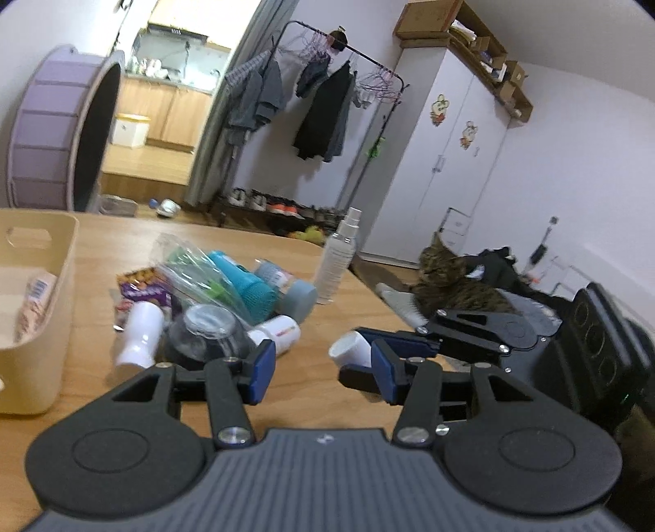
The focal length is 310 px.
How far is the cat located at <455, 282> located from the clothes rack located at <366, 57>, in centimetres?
Looks like 186.4 cm.
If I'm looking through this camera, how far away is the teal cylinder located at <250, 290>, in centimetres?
I'd say 29.8 cm.
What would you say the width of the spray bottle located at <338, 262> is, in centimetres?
That'd be about 3.9 cm.
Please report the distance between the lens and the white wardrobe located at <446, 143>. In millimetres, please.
Around 2115 mm.
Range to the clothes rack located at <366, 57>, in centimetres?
Approximately 173.0 cm.
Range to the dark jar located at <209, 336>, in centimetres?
Estimated at 20.0 cm.
